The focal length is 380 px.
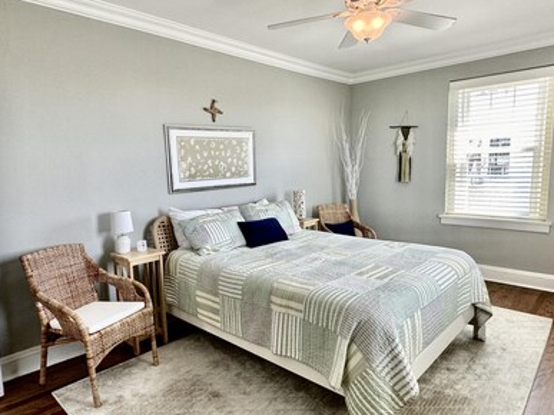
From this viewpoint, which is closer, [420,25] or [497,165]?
[420,25]

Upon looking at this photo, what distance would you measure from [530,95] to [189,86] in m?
3.49

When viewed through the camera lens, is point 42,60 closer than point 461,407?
No

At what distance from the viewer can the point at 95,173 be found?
10.1 ft

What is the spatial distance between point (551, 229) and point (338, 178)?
8.51ft

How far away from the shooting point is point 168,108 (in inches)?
138

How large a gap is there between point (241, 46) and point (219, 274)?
2469mm

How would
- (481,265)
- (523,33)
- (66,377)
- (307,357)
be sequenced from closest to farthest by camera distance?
1. (307,357)
2. (66,377)
3. (523,33)
4. (481,265)

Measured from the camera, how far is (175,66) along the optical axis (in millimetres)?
3524

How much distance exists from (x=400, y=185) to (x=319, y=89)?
167cm

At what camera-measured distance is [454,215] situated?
460 cm

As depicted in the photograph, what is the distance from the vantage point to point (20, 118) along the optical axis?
2.69m

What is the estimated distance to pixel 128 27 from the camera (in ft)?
10.5

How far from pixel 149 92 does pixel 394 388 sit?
9.75 feet

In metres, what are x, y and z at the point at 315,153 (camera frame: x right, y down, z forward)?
(0.52, -0.72, 5.08)

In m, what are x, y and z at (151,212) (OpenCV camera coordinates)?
(-1.14, 0.05, 3.44)

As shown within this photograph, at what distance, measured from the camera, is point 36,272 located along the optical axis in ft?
8.53

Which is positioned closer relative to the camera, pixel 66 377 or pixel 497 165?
pixel 66 377

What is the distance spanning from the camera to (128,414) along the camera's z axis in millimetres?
2248

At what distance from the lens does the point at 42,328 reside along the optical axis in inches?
103

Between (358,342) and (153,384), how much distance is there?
1489 millimetres

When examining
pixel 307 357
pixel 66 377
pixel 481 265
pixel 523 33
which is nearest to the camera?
pixel 307 357

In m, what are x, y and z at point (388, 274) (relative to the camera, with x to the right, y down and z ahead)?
(0.75, 0.45, 2.50)
